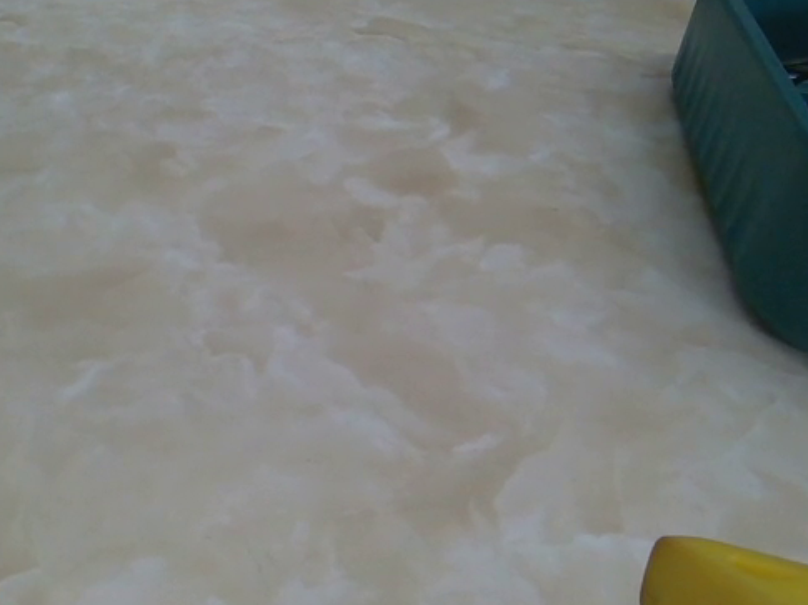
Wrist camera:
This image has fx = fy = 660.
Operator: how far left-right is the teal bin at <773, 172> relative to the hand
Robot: Looks like 145 millimetres right.
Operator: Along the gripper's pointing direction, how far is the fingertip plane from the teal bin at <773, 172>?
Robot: Approx. 139 millimetres.
